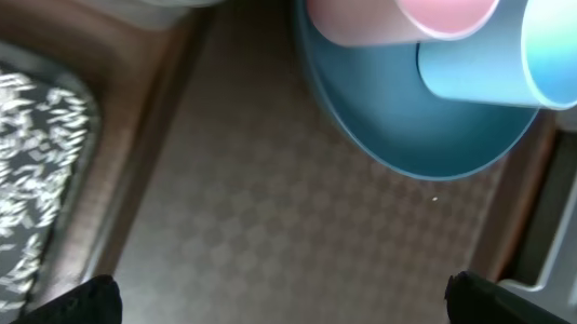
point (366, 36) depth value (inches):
7.5
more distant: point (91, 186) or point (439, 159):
point (439, 159)
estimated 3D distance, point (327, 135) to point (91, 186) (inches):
5.7
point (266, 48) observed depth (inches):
8.5
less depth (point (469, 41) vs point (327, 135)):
point (469, 41)
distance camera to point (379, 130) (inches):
9.6
